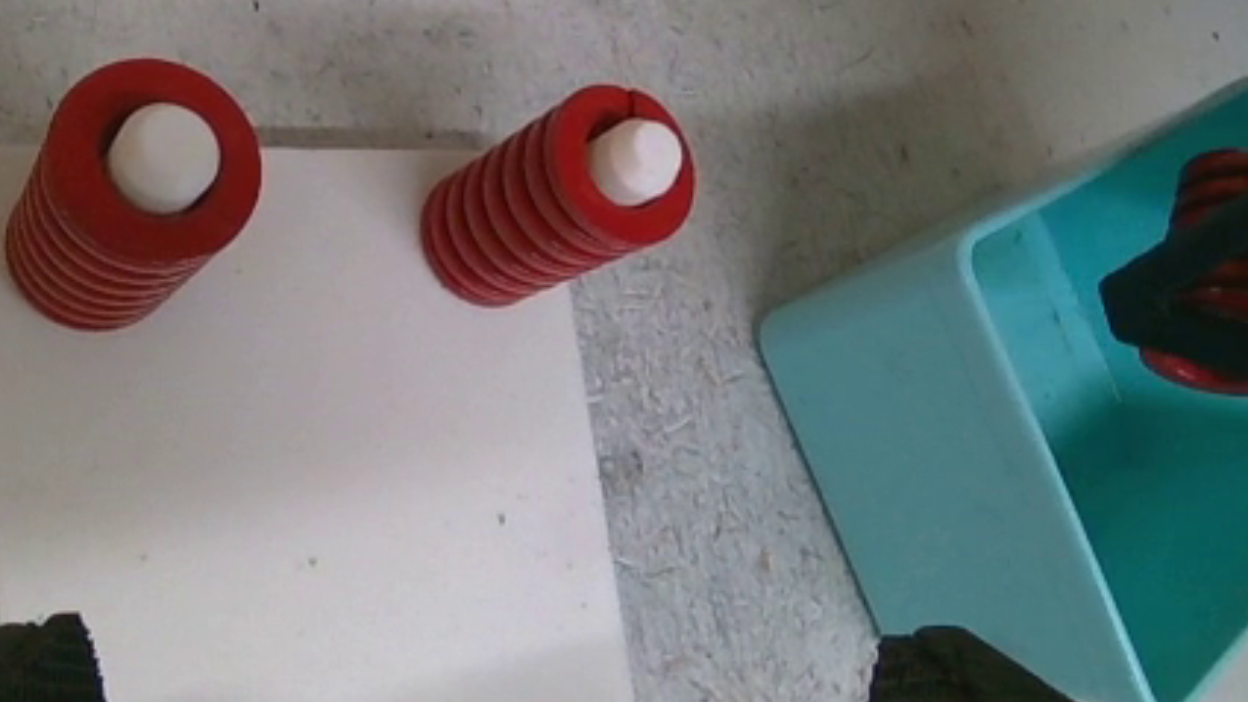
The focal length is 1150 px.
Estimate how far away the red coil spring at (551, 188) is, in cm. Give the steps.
Physical size ≈ 2.8 cm
Endpoints: (525, 127), (588, 273)
Size in the image = √((588 - 525)² + (273 - 127)²) = 159 px
Distance = focal length · physical size / size in the image = 1150 · 2.8 / 159 = 20.3 cm
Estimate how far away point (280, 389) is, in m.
0.212
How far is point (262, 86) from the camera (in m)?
0.240
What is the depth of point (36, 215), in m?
0.162
